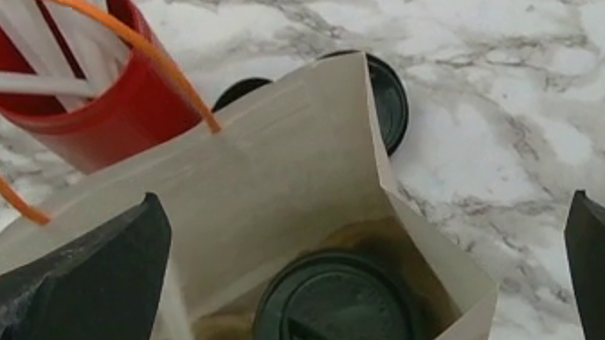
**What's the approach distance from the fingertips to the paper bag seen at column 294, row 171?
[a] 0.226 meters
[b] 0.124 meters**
b

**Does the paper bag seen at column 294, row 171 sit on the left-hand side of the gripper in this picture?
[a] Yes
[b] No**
a

